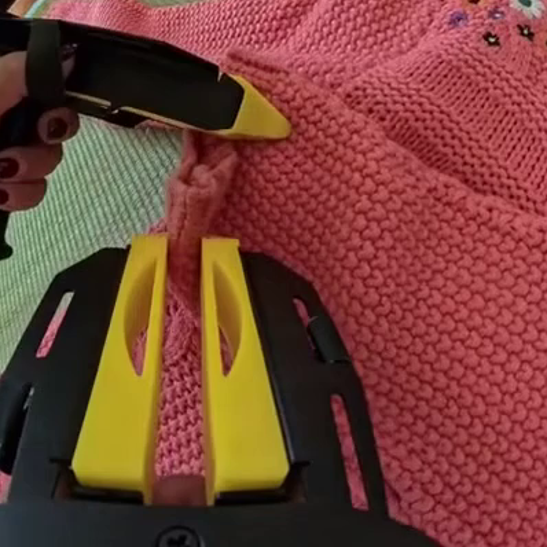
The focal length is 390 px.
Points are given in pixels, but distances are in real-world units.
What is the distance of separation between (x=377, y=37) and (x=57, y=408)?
0.222 meters

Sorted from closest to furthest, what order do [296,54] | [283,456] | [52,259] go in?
1. [283,456]
2. [296,54]
3. [52,259]

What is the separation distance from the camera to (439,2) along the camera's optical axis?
0.577ft

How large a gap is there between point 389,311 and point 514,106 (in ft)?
0.358

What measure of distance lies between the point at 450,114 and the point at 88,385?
170 millimetres

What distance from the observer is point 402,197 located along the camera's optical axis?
0.478ft

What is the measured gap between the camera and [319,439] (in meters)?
0.071

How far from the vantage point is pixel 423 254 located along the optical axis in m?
0.146

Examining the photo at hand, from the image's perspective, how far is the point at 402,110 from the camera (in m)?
0.159

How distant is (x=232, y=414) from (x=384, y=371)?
8.6 centimetres

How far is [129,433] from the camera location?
6.4 centimetres

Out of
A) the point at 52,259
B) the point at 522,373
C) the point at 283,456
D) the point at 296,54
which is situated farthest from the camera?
the point at 52,259

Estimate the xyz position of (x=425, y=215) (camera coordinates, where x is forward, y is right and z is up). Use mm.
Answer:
(147, 60, 22)

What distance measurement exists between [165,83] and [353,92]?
8.6 centimetres

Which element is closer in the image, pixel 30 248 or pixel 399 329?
pixel 399 329

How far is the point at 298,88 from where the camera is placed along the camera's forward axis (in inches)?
6.13

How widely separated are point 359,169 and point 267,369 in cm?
9.5

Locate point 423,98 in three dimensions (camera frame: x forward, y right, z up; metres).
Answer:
(0.158, 0.070, 0.075)

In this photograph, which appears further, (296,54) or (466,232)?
(296,54)

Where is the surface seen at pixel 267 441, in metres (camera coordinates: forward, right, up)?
(0.069, 0.000, -0.031)

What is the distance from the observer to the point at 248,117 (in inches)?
5.57

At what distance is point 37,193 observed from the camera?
6.03 inches

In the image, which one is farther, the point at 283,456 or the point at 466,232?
the point at 466,232
